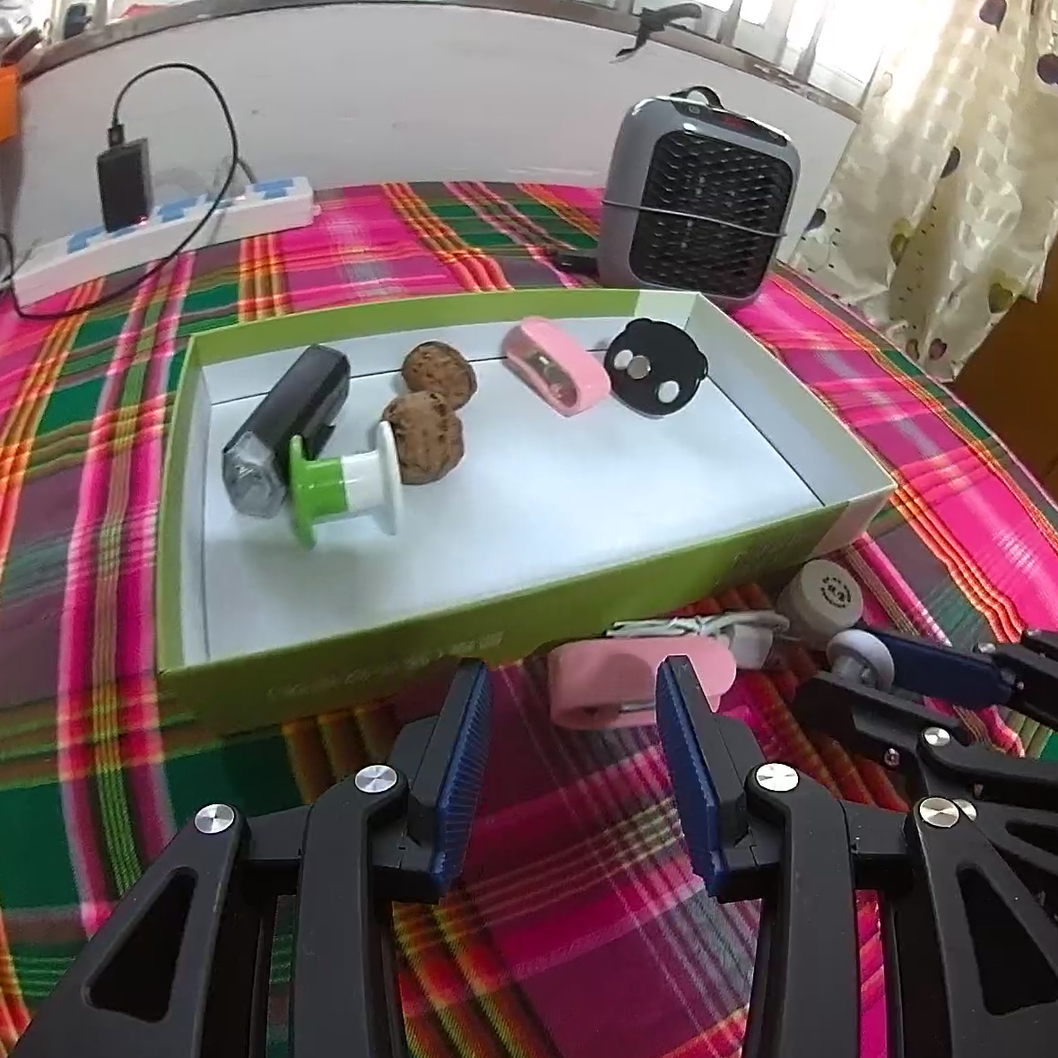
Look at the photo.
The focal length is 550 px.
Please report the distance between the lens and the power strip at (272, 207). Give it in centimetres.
30.5 cm

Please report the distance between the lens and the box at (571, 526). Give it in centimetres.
18.6 cm

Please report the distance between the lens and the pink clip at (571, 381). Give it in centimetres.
21.9 cm

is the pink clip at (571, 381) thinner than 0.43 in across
No

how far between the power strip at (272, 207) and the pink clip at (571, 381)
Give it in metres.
0.291 m

